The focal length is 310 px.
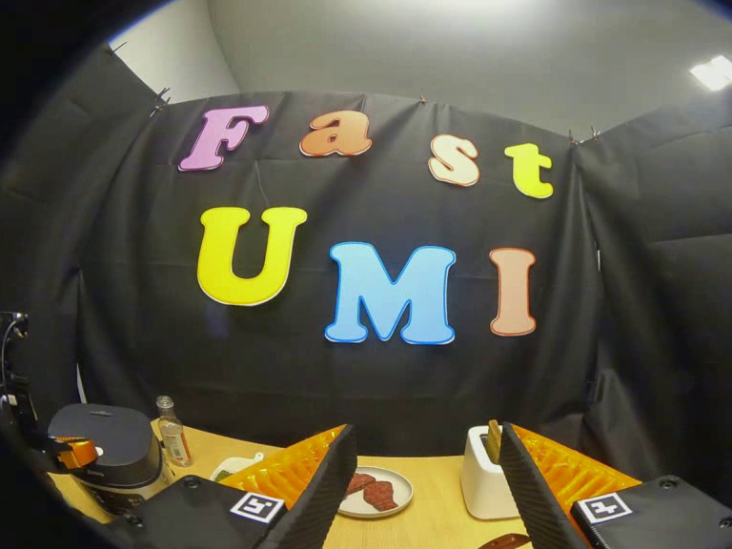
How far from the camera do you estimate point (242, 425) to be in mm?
741

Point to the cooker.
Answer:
(109,461)

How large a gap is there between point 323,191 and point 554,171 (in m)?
0.886

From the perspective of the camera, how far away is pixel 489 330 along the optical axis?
826mm

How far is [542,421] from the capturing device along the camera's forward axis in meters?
0.754

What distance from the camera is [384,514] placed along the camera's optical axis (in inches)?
15.45

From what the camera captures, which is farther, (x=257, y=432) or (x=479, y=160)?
(x=479, y=160)

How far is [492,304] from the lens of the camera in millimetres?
844

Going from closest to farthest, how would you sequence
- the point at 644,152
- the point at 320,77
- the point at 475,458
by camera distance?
the point at 475,458 < the point at 644,152 < the point at 320,77

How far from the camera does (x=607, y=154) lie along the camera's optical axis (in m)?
0.883

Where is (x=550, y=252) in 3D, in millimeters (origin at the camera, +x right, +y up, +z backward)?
(621, 100, -903)

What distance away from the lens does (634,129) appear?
0.749 meters

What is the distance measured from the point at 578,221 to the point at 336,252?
0.874 m

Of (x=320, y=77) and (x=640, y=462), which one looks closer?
(x=640, y=462)

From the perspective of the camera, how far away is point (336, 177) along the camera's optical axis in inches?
35.81

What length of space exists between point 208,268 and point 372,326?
1.672 feet

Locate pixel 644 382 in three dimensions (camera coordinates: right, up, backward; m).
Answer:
(0.797, -0.350, -0.555)

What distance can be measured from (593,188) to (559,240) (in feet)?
1.190
